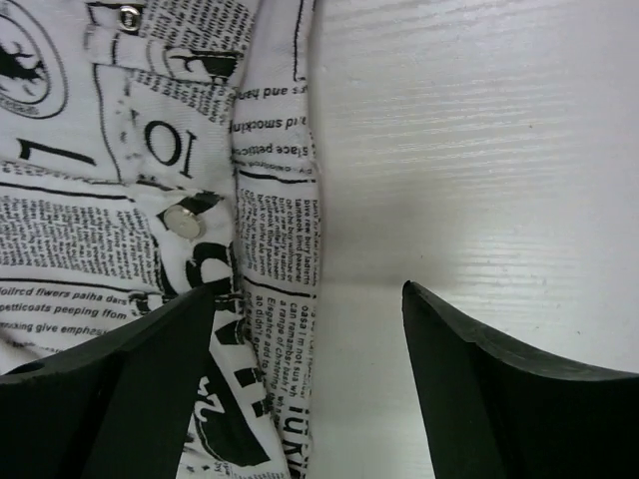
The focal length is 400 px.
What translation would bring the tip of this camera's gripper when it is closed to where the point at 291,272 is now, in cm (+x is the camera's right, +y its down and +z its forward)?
(-0.9, -0.5, 3.1)

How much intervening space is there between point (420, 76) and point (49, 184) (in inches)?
6.64

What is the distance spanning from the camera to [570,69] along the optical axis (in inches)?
5.48

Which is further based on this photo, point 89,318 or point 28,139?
point 89,318

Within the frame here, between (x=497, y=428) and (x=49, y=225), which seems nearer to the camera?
(x=497, y=428)

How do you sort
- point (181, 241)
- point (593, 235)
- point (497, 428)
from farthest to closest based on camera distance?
point (181, 241) → point (593, 235) → point (497, 428)

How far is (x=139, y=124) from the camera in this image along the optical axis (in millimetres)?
164

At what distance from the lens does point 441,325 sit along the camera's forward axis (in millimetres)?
102

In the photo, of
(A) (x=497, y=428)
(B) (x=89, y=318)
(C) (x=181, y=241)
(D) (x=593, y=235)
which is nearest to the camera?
(A) (x=497, y=428)

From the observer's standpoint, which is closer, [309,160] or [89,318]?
[309,160]

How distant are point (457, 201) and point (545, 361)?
9.4 centimetres

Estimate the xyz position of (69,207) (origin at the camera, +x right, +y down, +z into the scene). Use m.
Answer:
(-0.117, -0.016, 0.182)

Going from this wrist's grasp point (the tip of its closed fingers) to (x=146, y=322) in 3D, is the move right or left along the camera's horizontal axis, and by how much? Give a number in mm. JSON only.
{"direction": "left", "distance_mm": 41}

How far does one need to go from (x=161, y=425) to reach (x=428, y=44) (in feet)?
0.50

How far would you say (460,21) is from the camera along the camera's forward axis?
5.54 inches

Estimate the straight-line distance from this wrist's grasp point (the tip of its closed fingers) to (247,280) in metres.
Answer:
0.05

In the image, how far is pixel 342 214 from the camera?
17.1 cm

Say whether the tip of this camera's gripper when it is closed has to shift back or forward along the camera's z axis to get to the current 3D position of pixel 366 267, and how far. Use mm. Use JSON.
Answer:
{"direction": "forward", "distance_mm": 28}

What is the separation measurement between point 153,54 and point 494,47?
128 mm

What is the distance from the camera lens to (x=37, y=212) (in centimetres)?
18.4

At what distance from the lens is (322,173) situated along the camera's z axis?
0.549 feet

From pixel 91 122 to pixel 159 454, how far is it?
0.14 m

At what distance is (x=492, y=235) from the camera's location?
0.533ft

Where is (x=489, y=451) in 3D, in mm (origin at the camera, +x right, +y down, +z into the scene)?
(31, 39, 73)

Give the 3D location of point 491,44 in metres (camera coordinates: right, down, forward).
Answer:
(0.062, -0.072, 0.141)

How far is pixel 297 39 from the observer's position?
14.5cm

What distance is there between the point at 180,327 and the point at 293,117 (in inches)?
3.58
